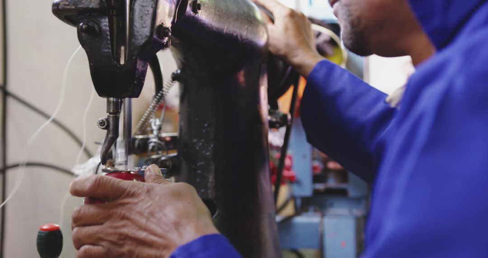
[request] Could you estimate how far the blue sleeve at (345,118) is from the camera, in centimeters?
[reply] 77 centimeters
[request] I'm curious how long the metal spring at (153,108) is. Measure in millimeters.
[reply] 88 millimeters
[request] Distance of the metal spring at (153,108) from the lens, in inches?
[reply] 29 inches
